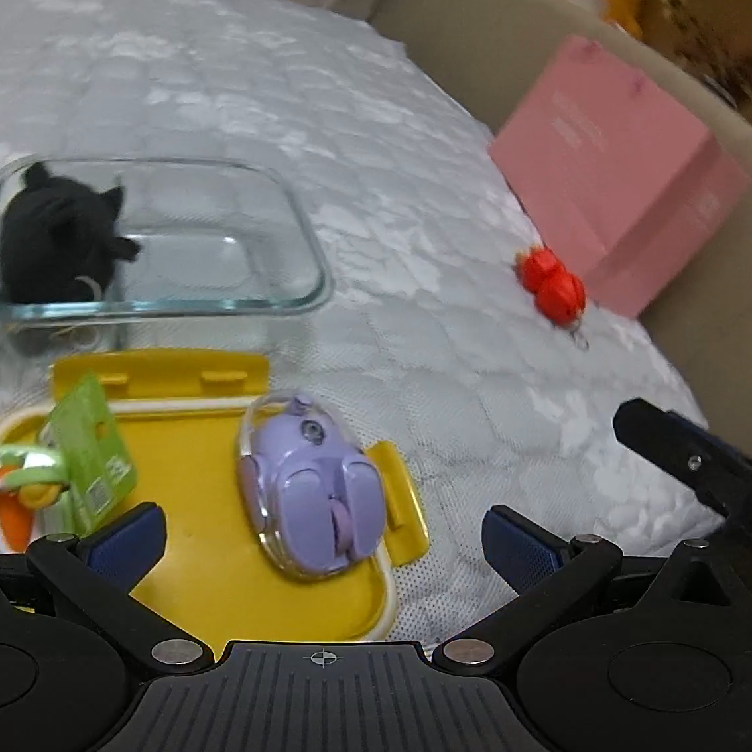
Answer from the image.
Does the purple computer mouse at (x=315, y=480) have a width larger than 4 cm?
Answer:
yes
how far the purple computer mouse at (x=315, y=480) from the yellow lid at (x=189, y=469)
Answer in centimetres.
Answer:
approximately 6.4 cm
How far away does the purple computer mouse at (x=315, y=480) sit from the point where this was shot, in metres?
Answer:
approximately 0.208 m
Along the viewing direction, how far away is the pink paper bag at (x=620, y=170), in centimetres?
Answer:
approximately 44.7 cm
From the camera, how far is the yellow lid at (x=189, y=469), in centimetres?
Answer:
approximately 22.8 cm
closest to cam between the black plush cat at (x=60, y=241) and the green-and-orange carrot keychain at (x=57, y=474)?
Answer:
the green-and-orange carrot keychain
